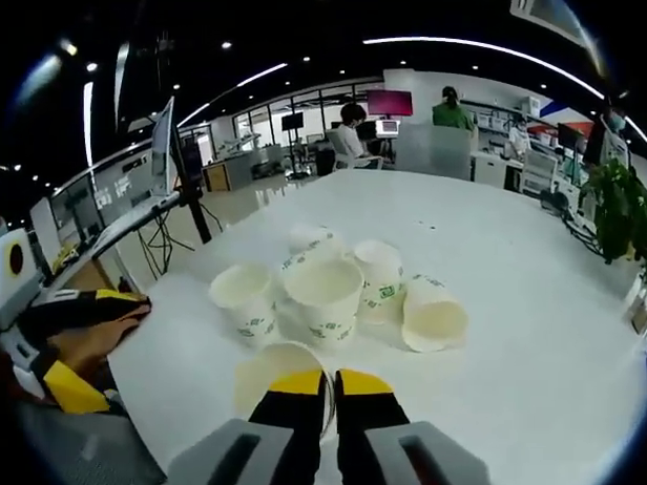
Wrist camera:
Q: What distance separates the point at (405, 80) from the camera (feet)? Answer in JSON.
A: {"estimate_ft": 10.8}
Q: Estimate, in the real 3D scene, the distance from the point at (230, 146) to the point at (405, 80). (in feet) Answer in JSON.
A: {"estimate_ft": 13.5}
Q: How far does the camera sit from the point at (343, 266) (feet)? Answer in JSON.
A: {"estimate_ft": 0.7}
